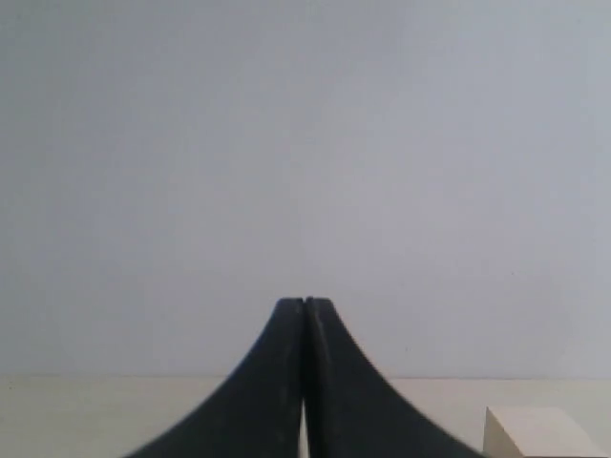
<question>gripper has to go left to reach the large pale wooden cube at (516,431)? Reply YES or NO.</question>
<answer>NO</answer>
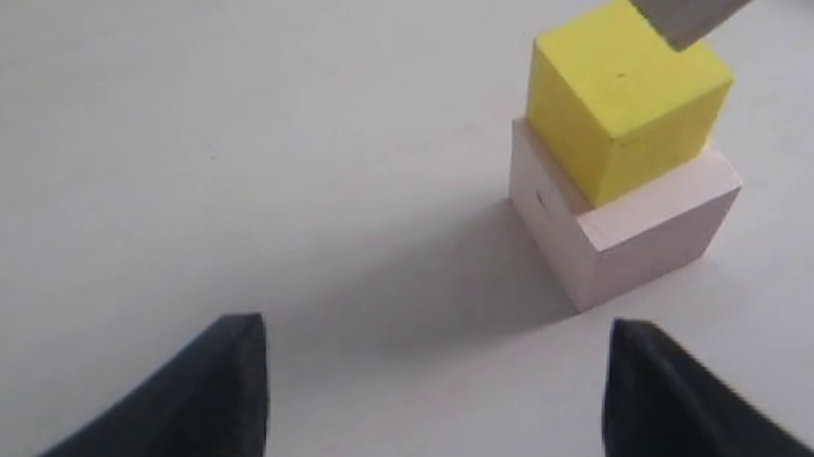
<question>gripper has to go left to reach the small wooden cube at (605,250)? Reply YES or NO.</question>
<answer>NO</answer>
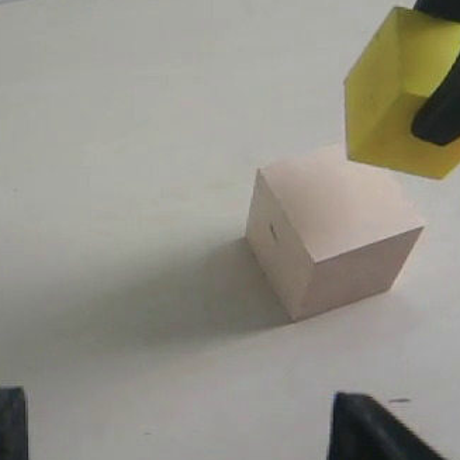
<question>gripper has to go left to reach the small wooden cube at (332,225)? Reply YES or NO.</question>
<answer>NO</answer>
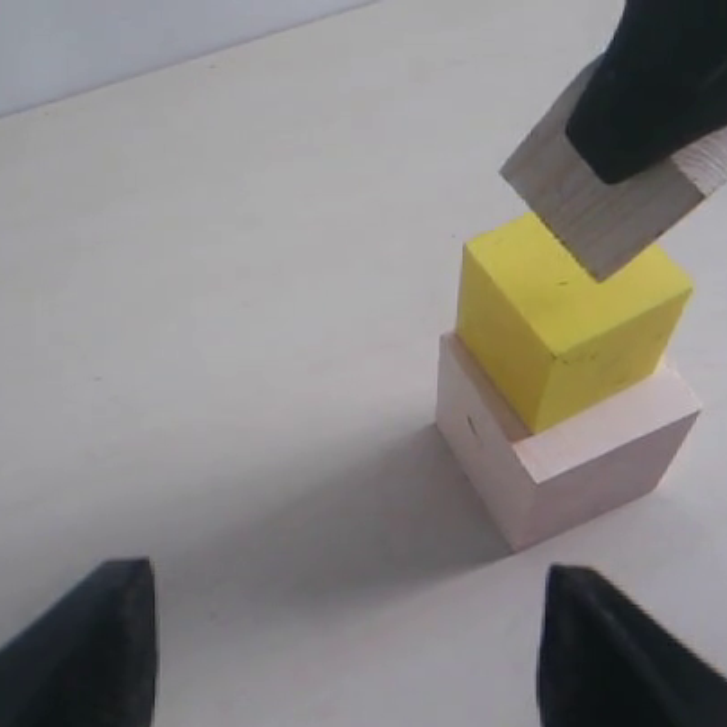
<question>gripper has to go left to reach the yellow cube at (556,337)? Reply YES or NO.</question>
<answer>NO</answer>
